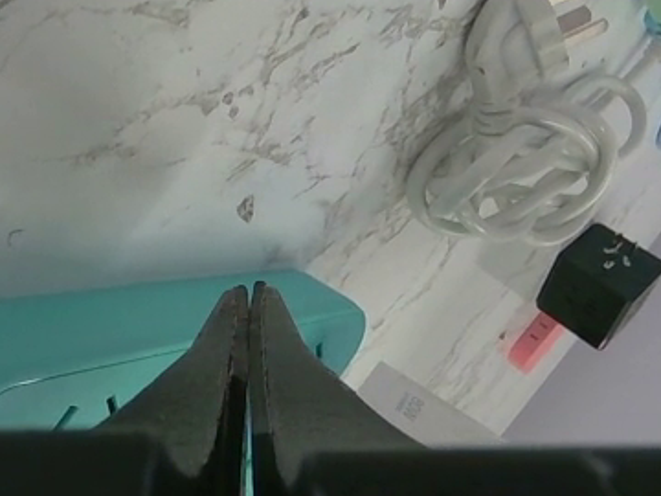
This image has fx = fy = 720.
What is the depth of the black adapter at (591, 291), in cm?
53.2
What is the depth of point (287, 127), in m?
0.206
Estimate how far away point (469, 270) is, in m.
0.401
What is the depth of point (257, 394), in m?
0.088
